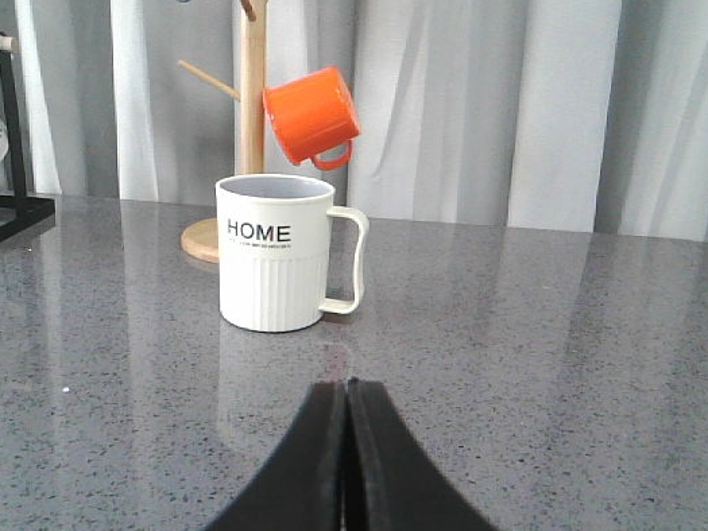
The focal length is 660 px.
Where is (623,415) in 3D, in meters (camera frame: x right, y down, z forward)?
(0.156, 0.087, 0.389)

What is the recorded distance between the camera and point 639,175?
0.741 m

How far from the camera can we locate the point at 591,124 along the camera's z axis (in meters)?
0.709

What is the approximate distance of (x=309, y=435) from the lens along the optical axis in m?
0.094

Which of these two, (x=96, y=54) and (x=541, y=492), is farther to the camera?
(x=96, y=54)

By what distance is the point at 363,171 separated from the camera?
74.5cm

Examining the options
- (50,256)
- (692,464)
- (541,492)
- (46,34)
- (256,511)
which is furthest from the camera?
(46,34)

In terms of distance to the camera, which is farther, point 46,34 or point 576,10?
point 46,34

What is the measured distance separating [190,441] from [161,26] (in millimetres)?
523

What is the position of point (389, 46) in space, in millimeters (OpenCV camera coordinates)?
(36, -226, 690)

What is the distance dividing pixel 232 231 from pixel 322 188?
0.079m

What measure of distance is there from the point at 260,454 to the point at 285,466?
0.259m

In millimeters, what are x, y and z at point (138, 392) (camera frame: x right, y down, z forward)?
(-124, 73, 381)

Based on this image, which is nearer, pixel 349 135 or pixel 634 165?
pixel 349 135

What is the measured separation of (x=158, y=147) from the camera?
75.5 cm

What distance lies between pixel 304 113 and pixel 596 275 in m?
0.305

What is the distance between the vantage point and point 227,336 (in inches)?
17.83

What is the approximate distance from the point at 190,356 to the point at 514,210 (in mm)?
453

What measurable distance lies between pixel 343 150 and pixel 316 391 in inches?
24.04

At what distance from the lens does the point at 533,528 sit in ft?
0.965

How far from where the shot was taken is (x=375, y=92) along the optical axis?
0.711m

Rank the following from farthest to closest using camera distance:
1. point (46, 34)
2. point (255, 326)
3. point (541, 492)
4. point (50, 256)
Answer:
point (46, 34), point (50, 256), point (255, 326), point (541, 492)

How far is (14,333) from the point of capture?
1.444 feet
